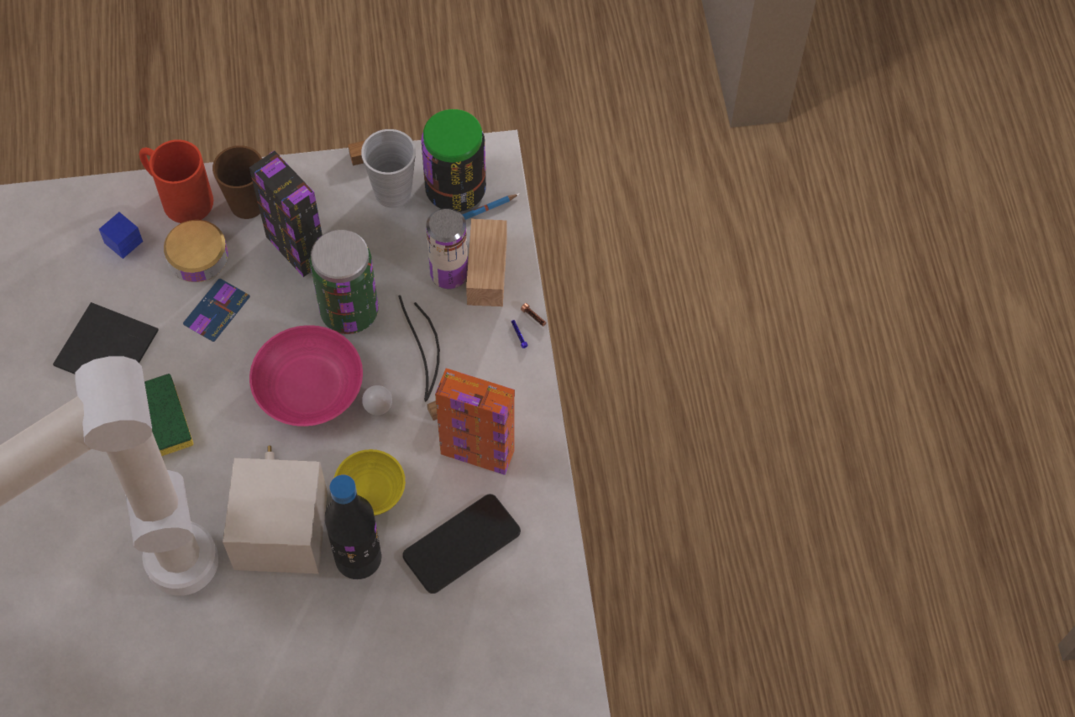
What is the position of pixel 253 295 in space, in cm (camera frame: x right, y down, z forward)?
(-39.3, -8.8, 241.6)

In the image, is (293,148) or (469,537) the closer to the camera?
(469,537)

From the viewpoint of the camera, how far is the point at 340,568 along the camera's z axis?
221.4cm

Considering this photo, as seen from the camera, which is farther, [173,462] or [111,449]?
[173,462]

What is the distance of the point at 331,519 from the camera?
2094 millimetres

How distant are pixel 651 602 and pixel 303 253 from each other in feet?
3.749

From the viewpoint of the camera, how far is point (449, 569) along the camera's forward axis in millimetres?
2226

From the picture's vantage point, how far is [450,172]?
7.826 ft

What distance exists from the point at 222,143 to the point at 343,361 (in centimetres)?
143.4

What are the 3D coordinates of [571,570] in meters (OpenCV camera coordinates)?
(0.044, 0.272, 2.236)

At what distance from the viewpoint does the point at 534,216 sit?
141.05 inches

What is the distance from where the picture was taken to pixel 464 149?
236.4 centimetres

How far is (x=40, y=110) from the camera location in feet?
12.103

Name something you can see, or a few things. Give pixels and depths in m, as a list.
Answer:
- phone [461,543]: 2.242 m
- can [196,250]: 2.407 m

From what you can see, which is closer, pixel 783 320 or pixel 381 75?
pixel 783 320

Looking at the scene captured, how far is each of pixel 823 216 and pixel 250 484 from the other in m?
1.759

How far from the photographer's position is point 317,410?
7.647 feet

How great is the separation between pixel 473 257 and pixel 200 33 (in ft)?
5.374
